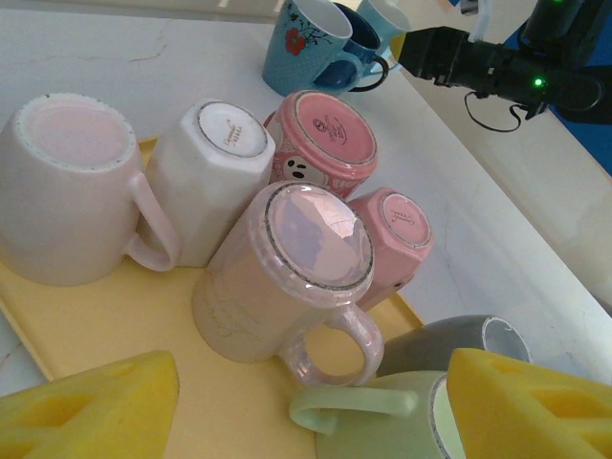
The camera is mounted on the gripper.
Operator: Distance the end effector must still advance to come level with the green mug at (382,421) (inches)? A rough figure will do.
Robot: 3 in
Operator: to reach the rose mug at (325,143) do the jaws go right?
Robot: yep
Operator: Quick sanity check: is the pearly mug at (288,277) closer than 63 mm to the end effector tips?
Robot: nope
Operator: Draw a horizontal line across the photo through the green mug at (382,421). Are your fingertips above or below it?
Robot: above
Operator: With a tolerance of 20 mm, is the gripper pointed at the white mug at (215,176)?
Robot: nope
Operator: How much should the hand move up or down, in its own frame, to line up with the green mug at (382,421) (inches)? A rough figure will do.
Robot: down: 5 in
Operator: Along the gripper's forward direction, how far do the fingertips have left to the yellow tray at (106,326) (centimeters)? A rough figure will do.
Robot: 12 cm
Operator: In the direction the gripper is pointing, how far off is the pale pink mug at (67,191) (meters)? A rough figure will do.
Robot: 0.10 m
